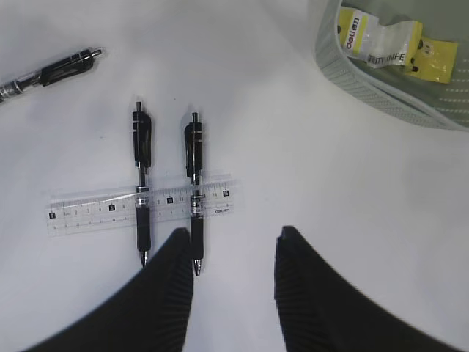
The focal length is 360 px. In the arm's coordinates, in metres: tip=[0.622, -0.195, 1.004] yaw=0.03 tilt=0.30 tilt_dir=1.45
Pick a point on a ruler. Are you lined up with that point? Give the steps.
Ruler: pixel (110, 210)
Spot straight below the gripper: (217, 158)
Gap right in the image ≈ -0.094 m
Gap up in the image ≈ -0.044 m
Image right, in the arm's axes = (cos(yaw), sin(yaw)) = (cos(0.03), sin(0.03)) = (1.000, 0.030)
Image up, in the arm's axes = (-sin(yaw), cos(yaw)) = (-0.030, 1.000)
Move = gap right × image right + gap up × image up = -0.094 × (1.000, 0.030) + (-0.044) × (-0.030, 1.000) = (-0.093, -0.047) m
New position = tip + move = (0.622, -0.195) + (-0.093, -0.047) = (0.529, -0.242) m
Distance to move = √((-0.093)² + (-0.047)²) = 0.104 m
Lined up (within 0.02 m)? 0.104 ≥ 0.02, so no
